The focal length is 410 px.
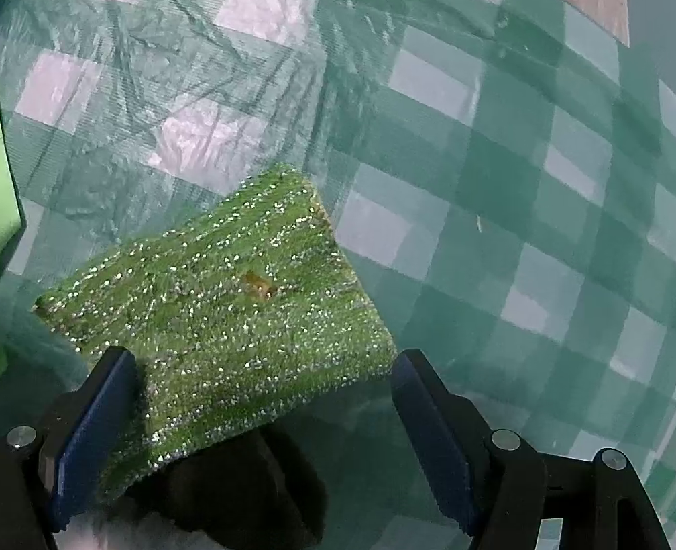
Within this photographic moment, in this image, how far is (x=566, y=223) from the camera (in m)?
0.15

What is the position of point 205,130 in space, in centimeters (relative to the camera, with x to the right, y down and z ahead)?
(-4.4, -5.0, 13.1)

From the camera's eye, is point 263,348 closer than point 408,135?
Yes

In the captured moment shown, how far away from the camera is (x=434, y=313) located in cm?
14.4

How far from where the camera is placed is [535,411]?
0.15m

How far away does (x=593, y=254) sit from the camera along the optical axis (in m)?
0.15

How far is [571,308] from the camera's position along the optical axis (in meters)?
0.15

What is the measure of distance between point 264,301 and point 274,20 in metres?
0.10

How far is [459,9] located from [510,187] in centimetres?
7.4

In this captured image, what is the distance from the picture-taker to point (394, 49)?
13.6 cm

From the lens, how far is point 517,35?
0.463ft

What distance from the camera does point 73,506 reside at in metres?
0.06

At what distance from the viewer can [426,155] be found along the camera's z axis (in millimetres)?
140

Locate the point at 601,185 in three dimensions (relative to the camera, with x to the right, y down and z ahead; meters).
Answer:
(0.116, -0.035, 0.150)

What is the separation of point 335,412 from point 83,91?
0.500ft

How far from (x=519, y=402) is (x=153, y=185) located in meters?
0.16

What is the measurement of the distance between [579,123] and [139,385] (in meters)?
0.19

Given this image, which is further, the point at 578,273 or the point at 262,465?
the point at 578,273

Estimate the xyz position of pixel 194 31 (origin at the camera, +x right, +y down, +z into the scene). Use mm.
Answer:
(-50, -90, 127)

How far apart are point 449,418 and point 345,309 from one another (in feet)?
0.16
